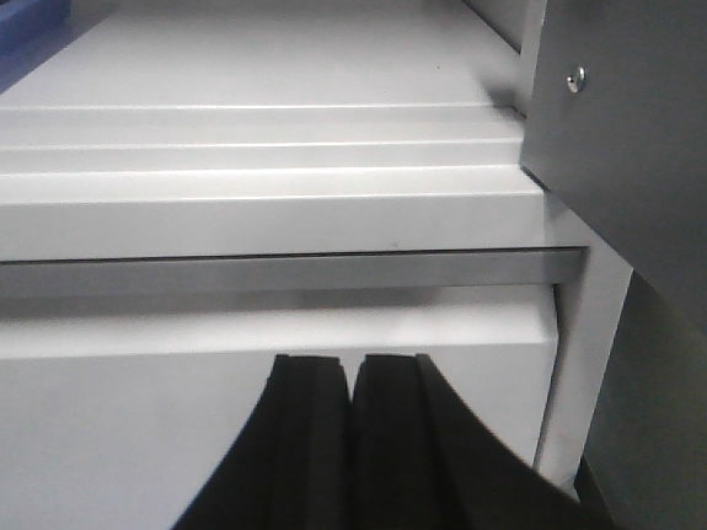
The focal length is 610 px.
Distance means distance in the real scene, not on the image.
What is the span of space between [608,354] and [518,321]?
0.147 ft

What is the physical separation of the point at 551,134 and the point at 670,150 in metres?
0.06

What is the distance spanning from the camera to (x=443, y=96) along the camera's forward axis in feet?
0.99

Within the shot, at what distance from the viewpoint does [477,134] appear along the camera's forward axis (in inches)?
9.94

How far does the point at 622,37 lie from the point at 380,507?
15.1cm

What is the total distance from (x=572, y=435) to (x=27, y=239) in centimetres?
23.9

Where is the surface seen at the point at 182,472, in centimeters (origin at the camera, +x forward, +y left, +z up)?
(27.2, 7.5, -9.1)

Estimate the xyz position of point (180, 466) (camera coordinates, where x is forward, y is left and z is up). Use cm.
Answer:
(27.0, 7.5, -8.8)

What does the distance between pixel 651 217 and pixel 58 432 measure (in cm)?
23.5

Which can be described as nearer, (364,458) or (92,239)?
(364,458)

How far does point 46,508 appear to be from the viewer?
27.4cm

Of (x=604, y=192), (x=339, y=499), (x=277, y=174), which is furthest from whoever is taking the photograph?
(x=277, y=174)

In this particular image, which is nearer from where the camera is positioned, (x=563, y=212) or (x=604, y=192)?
(x=604, y=192)

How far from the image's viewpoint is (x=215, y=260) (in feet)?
0.73

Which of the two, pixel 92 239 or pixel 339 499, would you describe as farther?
pixel 92 239

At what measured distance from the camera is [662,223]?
0.16 meters

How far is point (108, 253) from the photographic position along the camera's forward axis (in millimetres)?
217

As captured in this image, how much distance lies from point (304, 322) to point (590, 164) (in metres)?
0.12

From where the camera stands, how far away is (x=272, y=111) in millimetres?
286

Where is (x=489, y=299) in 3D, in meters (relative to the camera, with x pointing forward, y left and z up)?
(0.254, -0.057, -0.014)

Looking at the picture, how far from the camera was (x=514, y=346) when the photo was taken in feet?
0.83

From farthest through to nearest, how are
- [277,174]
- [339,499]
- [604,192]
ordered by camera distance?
[277,174], [604,192], [339,499]

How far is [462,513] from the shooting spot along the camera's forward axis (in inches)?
2.72
